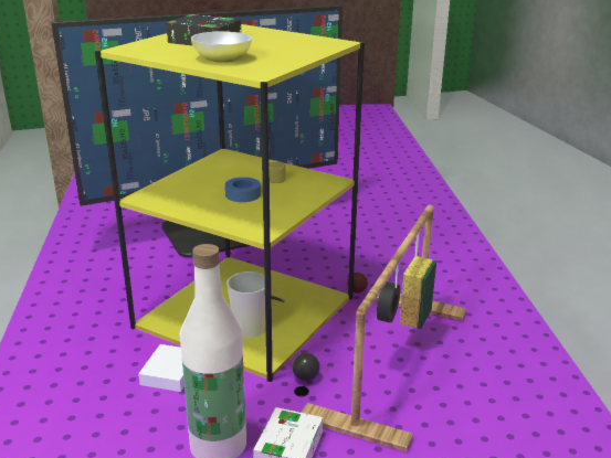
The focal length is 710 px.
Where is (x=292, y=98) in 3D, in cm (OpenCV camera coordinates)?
(-2.7, -26.6, 146.3)

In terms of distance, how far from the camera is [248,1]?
2162 mm

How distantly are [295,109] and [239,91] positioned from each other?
0.431ft

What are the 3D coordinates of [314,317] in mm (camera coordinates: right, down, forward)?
(15, 153, 1231)

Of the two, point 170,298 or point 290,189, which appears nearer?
point 290,189

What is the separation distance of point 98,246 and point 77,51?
1.326ft

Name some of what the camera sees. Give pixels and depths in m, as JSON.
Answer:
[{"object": "box", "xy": [288, 441], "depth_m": 0.936}, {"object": "sponge", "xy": [418, 291], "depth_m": 1.106}, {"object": "ball", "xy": [305, 366], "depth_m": 1.067}]

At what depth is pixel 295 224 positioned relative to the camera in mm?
1044

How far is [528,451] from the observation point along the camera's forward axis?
95.7 centimetres

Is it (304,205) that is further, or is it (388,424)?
(304,205)

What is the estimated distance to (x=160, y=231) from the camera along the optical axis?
1530 millimetres

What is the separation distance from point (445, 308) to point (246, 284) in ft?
1.162

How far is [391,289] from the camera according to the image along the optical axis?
1.054 meters

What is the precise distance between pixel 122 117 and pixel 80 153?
10.1 cm

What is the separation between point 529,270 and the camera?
8.655ft

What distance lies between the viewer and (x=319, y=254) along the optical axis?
1446 mm

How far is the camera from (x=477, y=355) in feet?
3.764

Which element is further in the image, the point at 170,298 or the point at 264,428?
the point at 170,298
